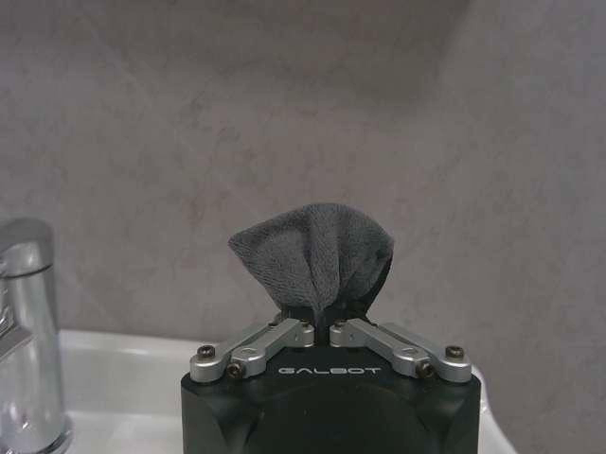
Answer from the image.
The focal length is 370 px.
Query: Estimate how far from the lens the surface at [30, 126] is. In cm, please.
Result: 28.2 centimetres
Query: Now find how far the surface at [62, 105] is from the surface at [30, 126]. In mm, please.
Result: 31 millimetres
